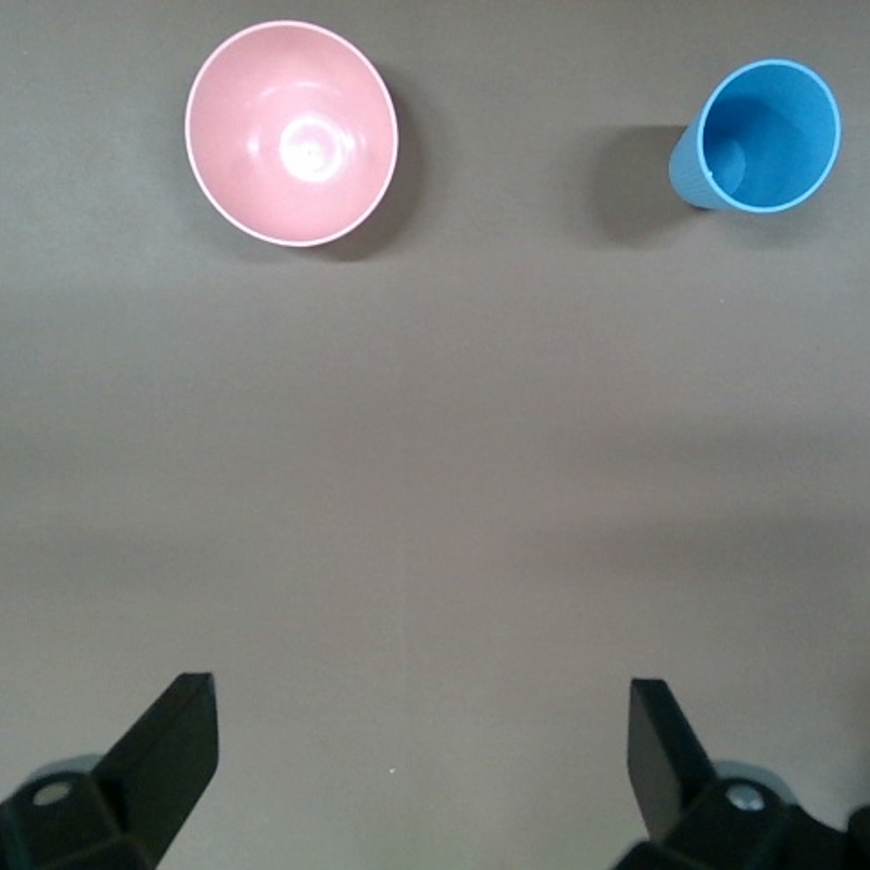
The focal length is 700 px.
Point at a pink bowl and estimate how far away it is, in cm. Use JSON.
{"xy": [292, 127], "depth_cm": 48.3}
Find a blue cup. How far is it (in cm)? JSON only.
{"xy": [758, 149], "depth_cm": 47.9}
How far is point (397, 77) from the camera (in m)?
0.488
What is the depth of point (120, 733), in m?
0.591
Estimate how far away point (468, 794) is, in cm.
60.8
